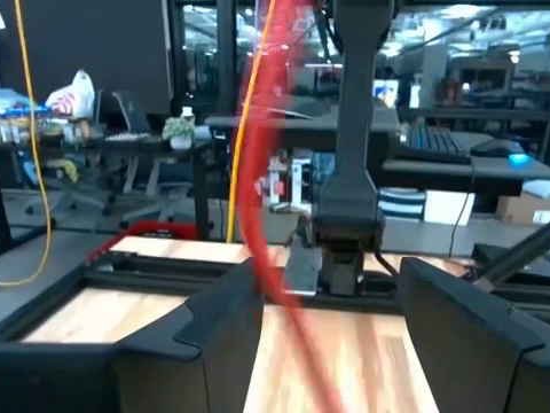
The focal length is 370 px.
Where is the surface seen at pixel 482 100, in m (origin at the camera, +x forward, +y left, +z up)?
(3.168, -1.823, 0.929)

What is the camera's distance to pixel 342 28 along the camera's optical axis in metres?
0.433

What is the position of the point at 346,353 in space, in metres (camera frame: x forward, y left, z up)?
(0.409, -0.080, -0.165)

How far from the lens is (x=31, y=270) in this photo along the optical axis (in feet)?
7.487

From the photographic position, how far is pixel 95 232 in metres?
2.871

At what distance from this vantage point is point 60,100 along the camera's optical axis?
2879mm

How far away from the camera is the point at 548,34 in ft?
9.532

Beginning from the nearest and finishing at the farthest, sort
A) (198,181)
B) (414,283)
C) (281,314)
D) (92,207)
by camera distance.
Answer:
(414,283), (281,314), (198,181), (92,207)

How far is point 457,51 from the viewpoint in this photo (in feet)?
10.212

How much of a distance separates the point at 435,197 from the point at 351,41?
2.854 m

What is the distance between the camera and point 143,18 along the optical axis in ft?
9.878

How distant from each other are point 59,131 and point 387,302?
1.967 m

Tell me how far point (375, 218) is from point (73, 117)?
2.155 m

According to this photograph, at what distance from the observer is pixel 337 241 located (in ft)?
1.529

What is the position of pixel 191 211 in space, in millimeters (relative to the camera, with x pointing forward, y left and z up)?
(2806, 620, -39)

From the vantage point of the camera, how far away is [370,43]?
427 mm

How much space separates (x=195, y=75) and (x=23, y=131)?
1.696 m

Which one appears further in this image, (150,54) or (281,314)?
(150,54)

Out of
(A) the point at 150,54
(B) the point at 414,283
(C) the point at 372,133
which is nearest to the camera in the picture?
(B) the point at 414,283

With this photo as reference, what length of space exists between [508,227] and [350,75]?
10.059 ft

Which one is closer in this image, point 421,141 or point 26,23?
point 421,141

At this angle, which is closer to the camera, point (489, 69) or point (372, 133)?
point (372, 133)

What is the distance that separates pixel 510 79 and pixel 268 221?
2.399 metres
